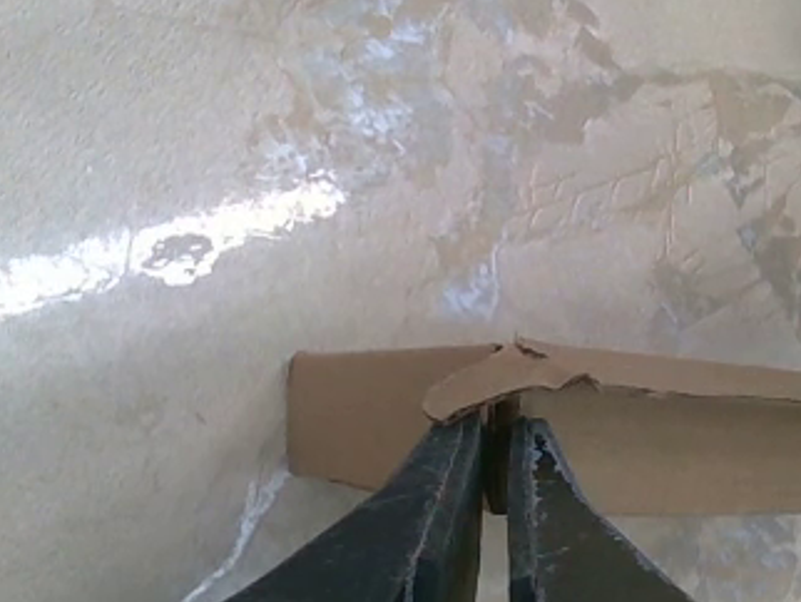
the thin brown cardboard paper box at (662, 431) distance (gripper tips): 3.2 cm
